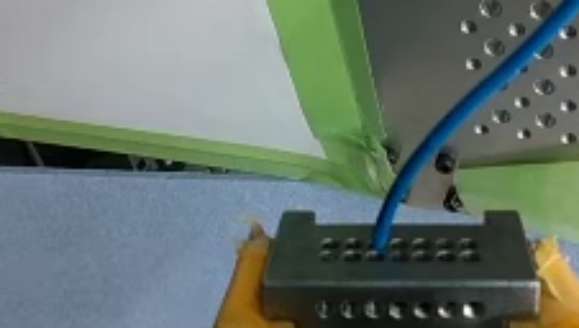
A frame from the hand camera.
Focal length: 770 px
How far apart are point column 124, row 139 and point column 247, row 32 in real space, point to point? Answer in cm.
It comes to 16 centimetres.
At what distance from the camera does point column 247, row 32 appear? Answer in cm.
Looks like 37 centimetres.
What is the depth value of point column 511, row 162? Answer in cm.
Estimated at 36 centimetres.
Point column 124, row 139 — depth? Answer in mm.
496 millimetres or so.
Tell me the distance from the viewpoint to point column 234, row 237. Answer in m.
0.50 metres from the camera.
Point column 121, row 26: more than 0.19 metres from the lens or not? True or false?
true
